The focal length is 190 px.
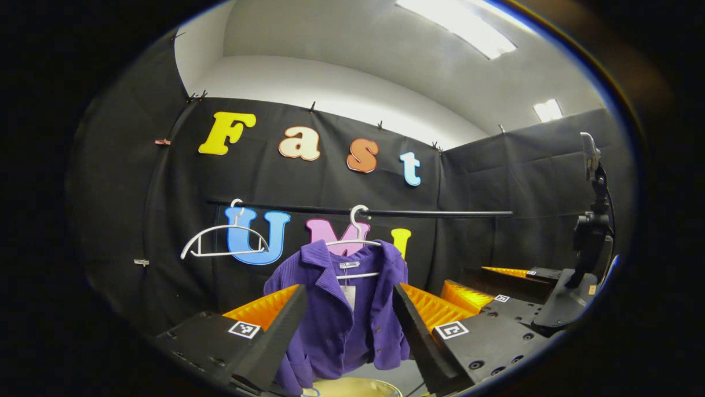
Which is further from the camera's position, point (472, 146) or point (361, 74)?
point (361, 74)

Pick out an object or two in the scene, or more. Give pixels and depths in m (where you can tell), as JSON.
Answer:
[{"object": "pale yellow hamper", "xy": [354, 391]}, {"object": "black rail", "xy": [432, 213]}, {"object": "purple corduroy jacket", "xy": [342, 317], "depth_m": 0.316}, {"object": "white hanger", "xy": [358, 240]}]

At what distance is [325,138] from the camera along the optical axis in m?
1.05

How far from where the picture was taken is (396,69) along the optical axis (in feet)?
5.51

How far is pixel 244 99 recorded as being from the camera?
88.4 centimetres

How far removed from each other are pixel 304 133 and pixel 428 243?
3.576 feet

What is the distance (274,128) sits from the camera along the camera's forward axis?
0.93m

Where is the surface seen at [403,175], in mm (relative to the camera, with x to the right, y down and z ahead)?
(340, -171, 1195)

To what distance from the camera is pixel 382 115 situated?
169.9 cm

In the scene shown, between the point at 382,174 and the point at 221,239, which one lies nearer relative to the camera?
the point at 221,239

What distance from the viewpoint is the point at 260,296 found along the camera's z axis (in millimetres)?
692

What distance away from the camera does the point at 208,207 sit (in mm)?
705

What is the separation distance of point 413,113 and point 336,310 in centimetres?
218.0

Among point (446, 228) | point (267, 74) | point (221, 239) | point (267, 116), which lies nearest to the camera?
point (221, 239)

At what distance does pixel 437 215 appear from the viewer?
1.296 feet

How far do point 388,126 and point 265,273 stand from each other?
1391mm

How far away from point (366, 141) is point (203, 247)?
1.17 metres

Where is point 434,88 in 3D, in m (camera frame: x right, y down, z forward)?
(1.053, -1.608, 1.819)
